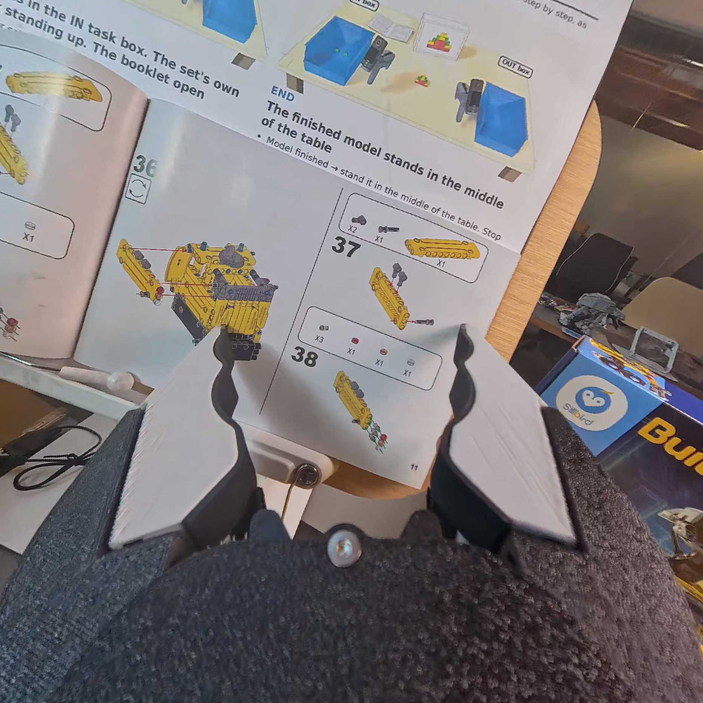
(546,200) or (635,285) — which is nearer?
(546,200)

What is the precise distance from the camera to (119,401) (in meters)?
0.138

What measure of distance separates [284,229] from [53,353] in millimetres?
120

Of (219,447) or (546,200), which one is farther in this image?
(546,200)

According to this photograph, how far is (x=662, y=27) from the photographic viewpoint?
7.763ft

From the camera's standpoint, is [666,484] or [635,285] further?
[635,285]

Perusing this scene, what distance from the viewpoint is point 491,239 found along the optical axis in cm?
14.4

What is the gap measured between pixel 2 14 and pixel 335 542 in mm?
246

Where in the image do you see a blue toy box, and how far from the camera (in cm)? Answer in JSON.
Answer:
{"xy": [613, 412], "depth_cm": 24.1}

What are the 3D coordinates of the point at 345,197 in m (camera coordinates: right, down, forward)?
(-0.003, -0.071, 0.140)

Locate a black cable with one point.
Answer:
(51, 459)

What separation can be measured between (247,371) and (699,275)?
5.705 feet

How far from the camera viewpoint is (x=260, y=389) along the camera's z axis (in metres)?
0.148

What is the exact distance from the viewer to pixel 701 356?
4.473 feet

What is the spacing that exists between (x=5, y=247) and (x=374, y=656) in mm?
186

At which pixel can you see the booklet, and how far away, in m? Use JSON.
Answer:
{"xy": [377, 321], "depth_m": 0.146}

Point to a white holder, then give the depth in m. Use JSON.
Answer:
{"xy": [283, 463], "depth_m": 0.142}

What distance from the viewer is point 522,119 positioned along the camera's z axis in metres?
0.139

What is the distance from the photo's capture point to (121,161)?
5.23 inches

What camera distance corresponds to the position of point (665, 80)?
107.21 inches

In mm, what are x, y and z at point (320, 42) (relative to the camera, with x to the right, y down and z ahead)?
(-14, -137, 134)
